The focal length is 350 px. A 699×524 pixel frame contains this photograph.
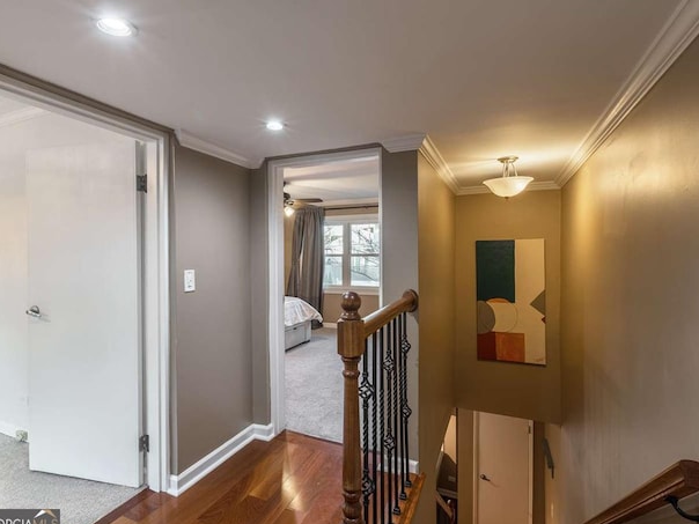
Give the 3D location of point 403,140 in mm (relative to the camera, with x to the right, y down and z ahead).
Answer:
(336, -760, 2170)

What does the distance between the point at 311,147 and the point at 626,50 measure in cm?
168

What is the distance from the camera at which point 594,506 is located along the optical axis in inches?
84.8

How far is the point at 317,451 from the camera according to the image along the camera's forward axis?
2522 mm

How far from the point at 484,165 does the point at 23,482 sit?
3.84 meters

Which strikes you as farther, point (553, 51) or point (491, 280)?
point (491, 280)

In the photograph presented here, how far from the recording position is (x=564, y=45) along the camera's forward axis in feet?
4.02

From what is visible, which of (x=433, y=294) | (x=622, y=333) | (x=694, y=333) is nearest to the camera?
(x=694, y=333)

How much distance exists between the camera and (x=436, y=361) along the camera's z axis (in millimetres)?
2885

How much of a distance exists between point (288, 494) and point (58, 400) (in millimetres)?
1503

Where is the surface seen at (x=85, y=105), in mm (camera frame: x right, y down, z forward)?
(-1223, -723, 1593)

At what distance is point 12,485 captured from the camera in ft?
6.78

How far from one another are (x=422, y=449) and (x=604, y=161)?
2086 millimetres

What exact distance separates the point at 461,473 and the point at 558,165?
445 cm

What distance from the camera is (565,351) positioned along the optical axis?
3342 millimetres

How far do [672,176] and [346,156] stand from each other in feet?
5.58

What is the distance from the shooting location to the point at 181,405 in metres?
2.09

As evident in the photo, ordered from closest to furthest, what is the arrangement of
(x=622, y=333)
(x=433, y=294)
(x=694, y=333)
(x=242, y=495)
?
(x=694, y=333) → (x=622, y=333) → (x=242, y=495) → (x=433, y=294)

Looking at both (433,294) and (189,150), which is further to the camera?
(433,294)

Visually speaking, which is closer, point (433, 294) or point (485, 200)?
point (433, 294)

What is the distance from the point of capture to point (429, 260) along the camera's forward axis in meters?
2.57

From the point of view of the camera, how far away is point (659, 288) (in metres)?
1.34

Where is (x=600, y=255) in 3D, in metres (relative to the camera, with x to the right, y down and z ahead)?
(1.50, -0.04, 2.09)
